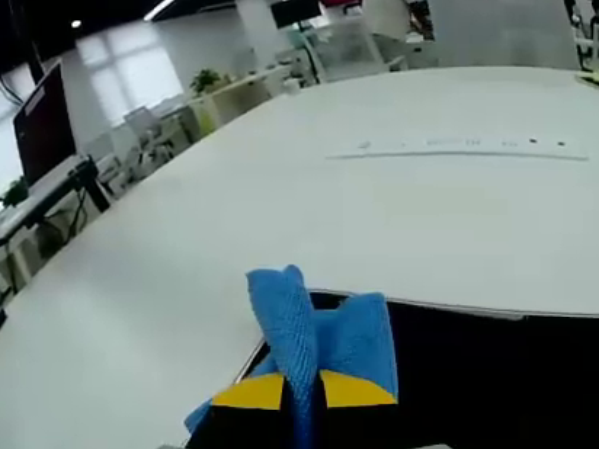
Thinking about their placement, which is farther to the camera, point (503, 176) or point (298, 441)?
point (503, 176)

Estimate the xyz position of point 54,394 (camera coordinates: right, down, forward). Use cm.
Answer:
(-19.3, 13.3, 15.4)

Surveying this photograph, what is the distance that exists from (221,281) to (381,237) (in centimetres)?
12.0

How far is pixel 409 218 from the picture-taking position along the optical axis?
0.698 feet

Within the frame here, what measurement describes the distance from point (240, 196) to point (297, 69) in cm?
367.9

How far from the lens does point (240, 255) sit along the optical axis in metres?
0.241

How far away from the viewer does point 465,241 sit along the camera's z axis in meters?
0.174

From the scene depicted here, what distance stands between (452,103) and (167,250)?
451 mm

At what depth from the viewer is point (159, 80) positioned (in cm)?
395.5

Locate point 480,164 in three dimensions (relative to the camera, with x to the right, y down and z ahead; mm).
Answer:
(167, -56, 243)

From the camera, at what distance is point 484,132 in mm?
295

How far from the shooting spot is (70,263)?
36.1 cm

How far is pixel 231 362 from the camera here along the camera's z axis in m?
0.153

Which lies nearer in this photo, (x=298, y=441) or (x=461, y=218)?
(x=298, y=441)

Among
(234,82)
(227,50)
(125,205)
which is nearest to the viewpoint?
(125,205)

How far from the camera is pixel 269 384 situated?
8.9 cm

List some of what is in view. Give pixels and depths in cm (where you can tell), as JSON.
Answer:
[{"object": "big white table", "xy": [461, 188], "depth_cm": 22.4}, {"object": "blue cleaning cloth", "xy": [313, 332], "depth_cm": 11.3}, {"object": "paper strip", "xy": [461, 147], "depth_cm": 28.1}, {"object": "flat rectangular mirror", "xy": [531, 406]}]

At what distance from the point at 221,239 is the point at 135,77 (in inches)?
184.99
